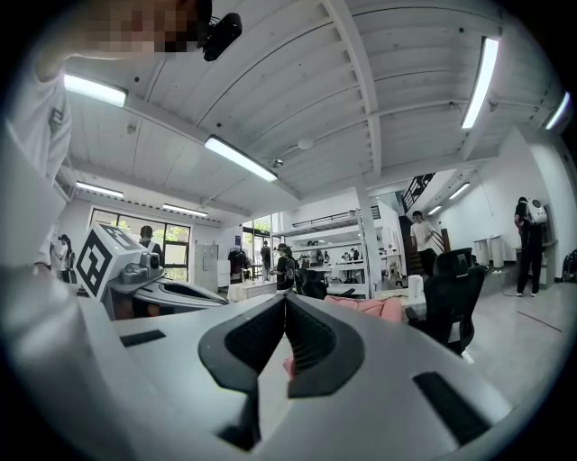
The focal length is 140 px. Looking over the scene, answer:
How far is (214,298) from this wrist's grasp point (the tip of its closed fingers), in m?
0.097

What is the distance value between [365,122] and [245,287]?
327.5cm

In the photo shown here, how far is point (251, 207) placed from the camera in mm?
4192

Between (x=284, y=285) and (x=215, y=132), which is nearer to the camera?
(x=215, y=132)

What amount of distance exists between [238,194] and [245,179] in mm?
746

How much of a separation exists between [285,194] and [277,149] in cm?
149.7

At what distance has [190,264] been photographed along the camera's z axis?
411.7 centimetres

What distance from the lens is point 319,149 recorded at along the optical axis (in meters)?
2.043

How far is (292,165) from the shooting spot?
95.75 inches

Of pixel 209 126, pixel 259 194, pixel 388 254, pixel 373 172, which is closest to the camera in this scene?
pixel 209 126

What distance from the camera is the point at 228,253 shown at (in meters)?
5.228

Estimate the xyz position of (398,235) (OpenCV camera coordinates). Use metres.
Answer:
(3.626, 0.223, 3.843)

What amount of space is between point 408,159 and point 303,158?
2.207 meters

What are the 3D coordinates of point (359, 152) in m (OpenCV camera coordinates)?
(1.245, -1.349, 2.083)

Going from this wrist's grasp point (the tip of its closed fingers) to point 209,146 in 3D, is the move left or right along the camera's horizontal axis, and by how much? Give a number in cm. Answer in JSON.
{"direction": "left", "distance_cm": 91.6}

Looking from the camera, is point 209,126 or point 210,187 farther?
point 210,187

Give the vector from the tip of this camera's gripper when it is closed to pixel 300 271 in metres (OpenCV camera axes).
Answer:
(0.132, 0.398, 1.294)

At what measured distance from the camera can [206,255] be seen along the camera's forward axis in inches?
171.88

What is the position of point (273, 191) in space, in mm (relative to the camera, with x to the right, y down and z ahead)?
(-374, -926, 3301)

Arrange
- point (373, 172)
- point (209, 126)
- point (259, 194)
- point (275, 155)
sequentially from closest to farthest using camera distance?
point (209, 126) < point (275, 155) < point (373, 172) < point (259, 194)

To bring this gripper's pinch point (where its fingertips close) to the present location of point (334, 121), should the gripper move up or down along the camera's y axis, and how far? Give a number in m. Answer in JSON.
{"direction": "up", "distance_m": 1.494}

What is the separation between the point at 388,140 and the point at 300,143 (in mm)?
1523

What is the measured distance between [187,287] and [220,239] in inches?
219.09

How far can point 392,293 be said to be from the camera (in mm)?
1461

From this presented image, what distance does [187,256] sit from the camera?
4.349m

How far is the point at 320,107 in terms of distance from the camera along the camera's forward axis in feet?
4.318

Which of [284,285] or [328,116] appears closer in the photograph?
[328,116]
